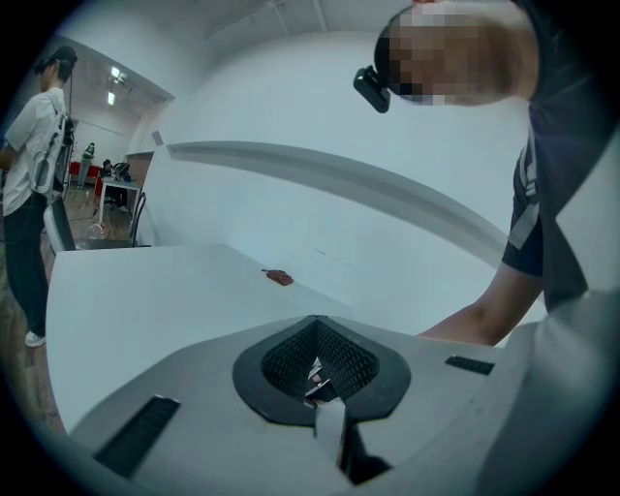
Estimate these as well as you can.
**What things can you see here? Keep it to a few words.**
People, a white table, a gripper, a small reddish-brown item, a chair.

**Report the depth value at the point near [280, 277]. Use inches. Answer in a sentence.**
I'd say 32.6 inches.

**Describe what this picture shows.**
A fisheye view over a gripper shows a white table with a small reddish-brown item on it, a person leaning in on the right, and other people in the room on the left.

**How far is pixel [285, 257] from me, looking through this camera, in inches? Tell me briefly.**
Close to 33.2 inches.

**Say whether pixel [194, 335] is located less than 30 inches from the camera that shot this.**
yes

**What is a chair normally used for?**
A chair is normally used for sitting on.

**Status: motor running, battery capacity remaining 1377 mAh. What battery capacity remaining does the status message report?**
The status message reports 1377 mAh remaining.

